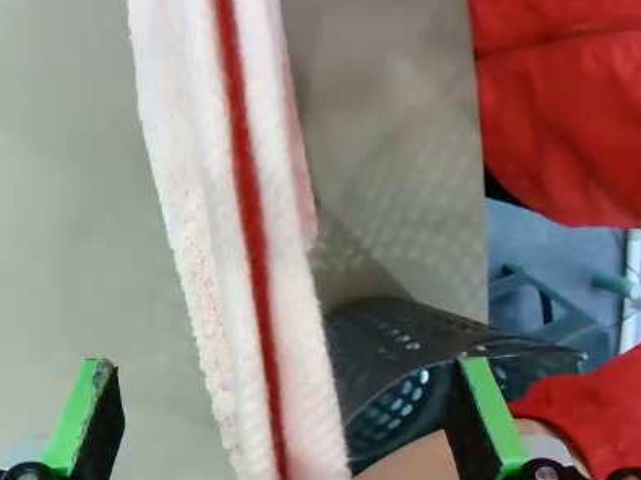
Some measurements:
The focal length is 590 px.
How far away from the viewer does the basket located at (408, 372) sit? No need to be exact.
Roughly 14 in.
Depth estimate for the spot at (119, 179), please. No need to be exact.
That's 19 in.
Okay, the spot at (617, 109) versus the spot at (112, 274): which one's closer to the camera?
The spot at (617, 109), I think.
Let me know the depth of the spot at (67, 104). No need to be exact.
Depth: 18 in.
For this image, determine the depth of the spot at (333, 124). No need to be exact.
Approximately 21 in.
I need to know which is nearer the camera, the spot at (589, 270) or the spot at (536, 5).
Closer: the spot at (536, 5)
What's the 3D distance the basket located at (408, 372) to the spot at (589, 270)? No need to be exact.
66 in
